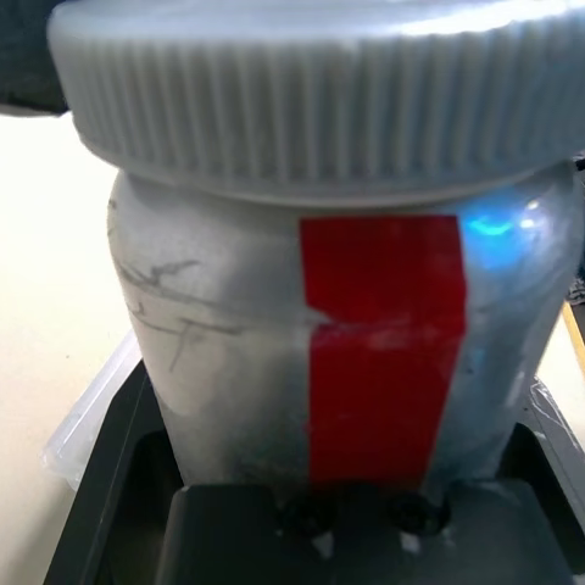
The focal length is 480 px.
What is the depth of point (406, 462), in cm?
6.5
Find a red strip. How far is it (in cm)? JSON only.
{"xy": [384, 277], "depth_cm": 5.3}
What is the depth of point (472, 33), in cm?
4.2
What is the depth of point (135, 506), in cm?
7.7
